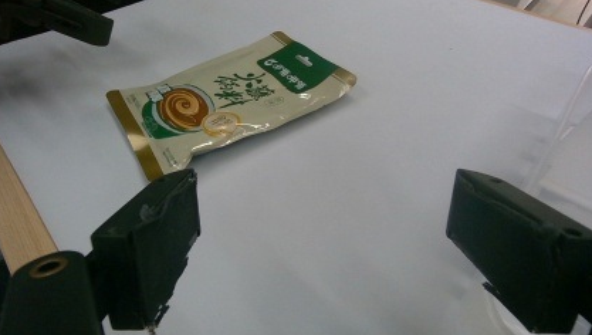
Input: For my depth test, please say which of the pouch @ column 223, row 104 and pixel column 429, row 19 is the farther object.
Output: Pixel column 429, row 19.
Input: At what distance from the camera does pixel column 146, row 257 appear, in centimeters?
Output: 7 cm.
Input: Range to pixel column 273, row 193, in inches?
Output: 8 in.
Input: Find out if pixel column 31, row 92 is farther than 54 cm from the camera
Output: No.
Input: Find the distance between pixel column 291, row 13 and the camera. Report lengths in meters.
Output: 0.37 m.
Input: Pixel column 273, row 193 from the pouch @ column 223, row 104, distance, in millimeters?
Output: 90 mm.
